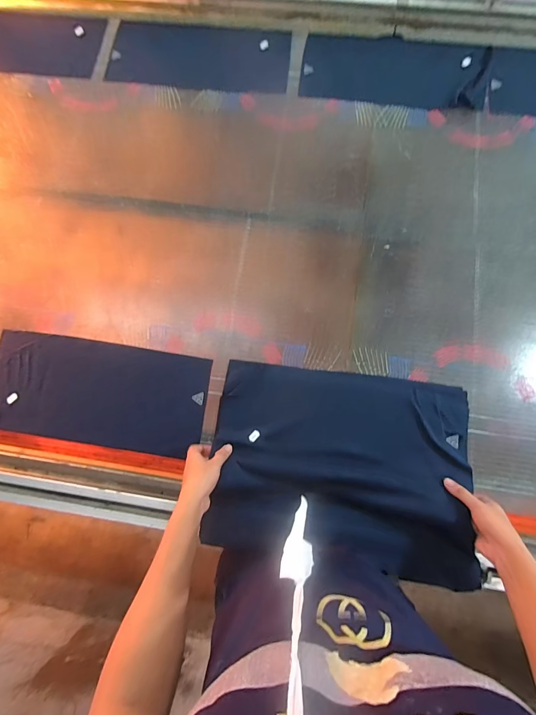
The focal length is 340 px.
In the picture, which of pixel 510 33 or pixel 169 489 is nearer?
pixel 169 489

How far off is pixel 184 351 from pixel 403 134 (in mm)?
730

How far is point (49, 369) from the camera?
71.9 cm

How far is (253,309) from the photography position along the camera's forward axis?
2.378ft

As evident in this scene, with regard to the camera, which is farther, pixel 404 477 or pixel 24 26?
pixel 24 26

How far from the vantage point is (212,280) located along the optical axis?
29.31 inches

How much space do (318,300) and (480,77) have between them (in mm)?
717

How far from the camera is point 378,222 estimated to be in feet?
2.50

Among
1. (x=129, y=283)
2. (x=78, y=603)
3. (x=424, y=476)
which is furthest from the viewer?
(x=78, y=603)

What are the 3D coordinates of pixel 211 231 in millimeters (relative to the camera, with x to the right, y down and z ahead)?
(-130, -290, 772)

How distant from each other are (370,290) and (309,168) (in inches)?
13.14

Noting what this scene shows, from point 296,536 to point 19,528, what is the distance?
5.182ft

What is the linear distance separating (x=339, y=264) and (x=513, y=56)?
2.375 ft

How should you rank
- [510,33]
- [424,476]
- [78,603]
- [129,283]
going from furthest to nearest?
[78,603] > [510,33] > [129,283] > [424,476]

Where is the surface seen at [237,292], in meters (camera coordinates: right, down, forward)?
(-0.067, -0.142, 0.737)

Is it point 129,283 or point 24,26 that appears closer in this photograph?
point 129,283

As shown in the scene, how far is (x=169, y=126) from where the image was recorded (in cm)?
85.4

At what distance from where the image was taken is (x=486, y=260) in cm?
73.2

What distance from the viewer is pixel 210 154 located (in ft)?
2.71

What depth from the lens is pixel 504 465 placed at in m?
0.63

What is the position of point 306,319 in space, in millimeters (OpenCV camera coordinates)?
(82, -80, 720)

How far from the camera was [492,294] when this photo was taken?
2.324 ft

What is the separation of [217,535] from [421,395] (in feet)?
1.51
